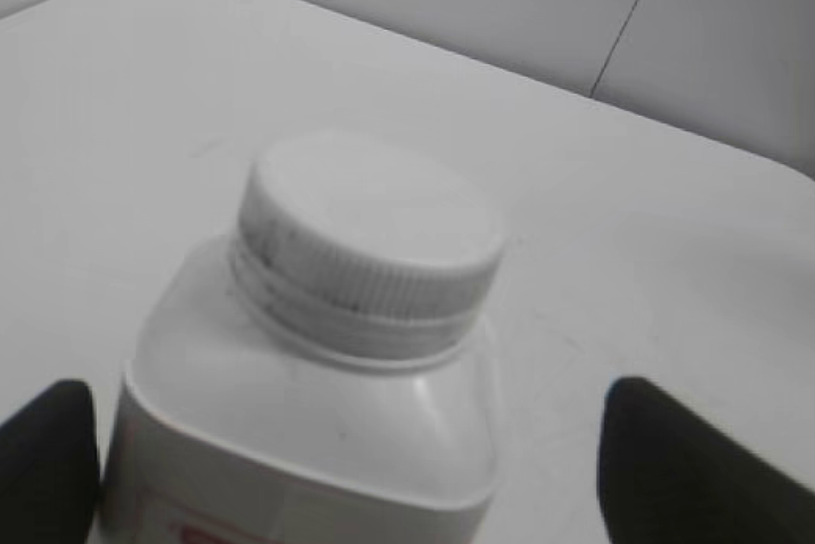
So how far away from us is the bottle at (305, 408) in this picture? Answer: around 99 millimeters
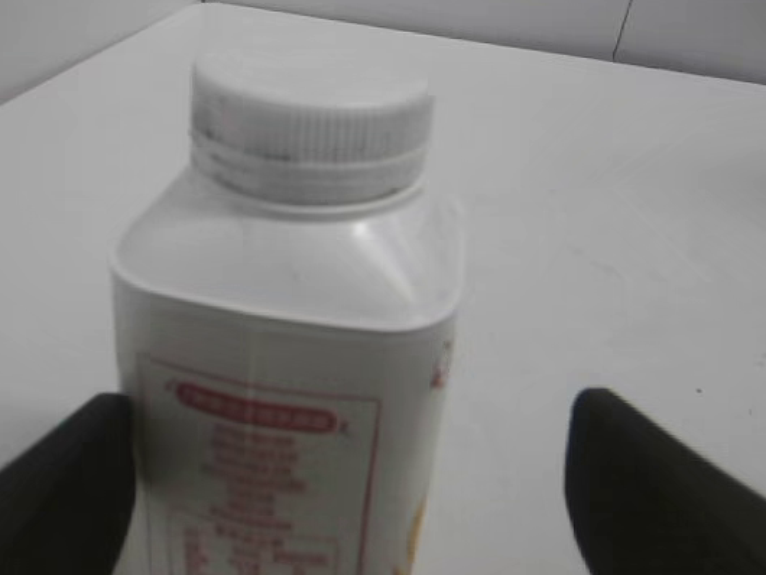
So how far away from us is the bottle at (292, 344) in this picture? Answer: around 102 millimeters
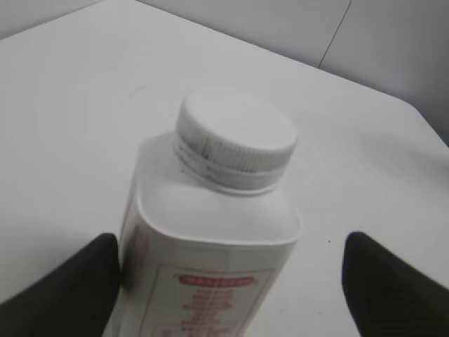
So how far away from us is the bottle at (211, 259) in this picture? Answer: around 94 millimeters
